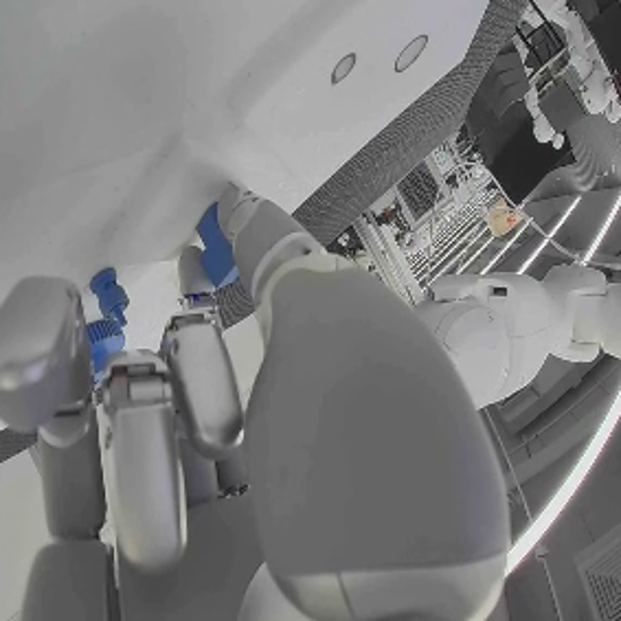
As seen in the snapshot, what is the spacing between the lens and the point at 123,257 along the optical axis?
0.12 meters

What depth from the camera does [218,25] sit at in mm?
63

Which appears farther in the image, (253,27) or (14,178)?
(253,27)

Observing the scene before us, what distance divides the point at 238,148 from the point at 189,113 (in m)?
0.04

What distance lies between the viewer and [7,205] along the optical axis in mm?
51

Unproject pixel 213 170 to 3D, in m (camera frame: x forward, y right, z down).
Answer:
(0.121, -0.041, -0.050)

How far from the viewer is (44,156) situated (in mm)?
53

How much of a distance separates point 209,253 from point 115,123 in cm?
7.7

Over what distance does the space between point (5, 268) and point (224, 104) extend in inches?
3.47

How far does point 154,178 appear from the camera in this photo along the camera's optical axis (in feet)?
0.32

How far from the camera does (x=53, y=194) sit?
6.3 cm

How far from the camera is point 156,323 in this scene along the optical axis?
0.24m

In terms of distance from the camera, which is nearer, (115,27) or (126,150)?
(115,27)

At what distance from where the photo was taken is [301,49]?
0.09 meters

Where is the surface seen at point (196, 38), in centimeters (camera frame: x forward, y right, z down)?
(6.2, -2.8, -5.8)

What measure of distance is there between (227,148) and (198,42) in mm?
50

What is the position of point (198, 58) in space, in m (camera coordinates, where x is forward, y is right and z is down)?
(0.068, -0.029, -0.057)

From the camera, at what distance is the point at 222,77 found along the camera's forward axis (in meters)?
0.08

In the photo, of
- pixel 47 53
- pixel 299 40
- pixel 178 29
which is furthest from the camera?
pixel 299 40

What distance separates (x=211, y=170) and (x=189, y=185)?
0.01 meters

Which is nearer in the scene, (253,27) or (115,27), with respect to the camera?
(115,27)

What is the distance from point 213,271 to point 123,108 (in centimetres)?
8.2

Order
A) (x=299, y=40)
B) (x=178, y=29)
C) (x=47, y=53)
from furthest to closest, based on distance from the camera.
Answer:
1. (x=299, y=40)
2. (x=178, y=29)
3. (x=47, y=53)
